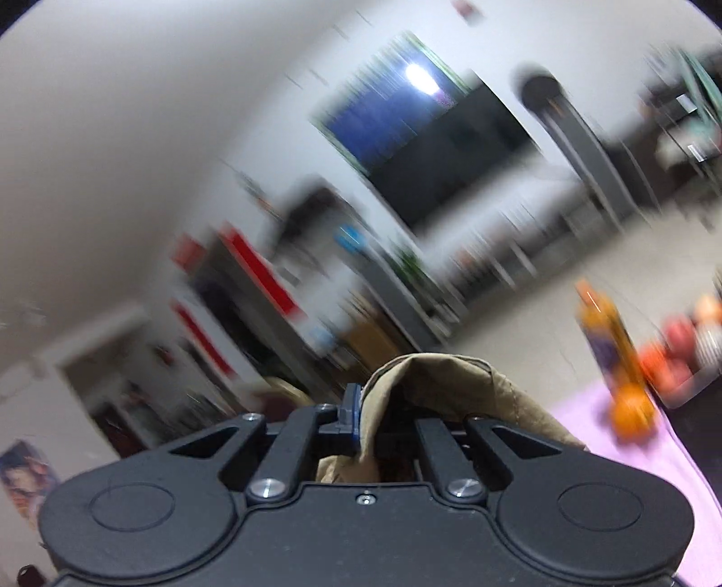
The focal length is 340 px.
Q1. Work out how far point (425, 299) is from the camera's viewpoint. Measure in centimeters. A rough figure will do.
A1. Its depth is about 255 cm.

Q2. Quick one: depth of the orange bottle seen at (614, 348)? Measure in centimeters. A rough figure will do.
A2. Around 50 cm.

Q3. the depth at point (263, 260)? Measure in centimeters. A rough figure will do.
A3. Estimated at 301 cm.

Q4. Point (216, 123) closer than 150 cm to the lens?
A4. no

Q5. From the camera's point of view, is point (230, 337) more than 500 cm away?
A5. no

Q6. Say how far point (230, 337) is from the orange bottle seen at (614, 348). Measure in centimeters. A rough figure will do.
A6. Around 366 cm, point to point.

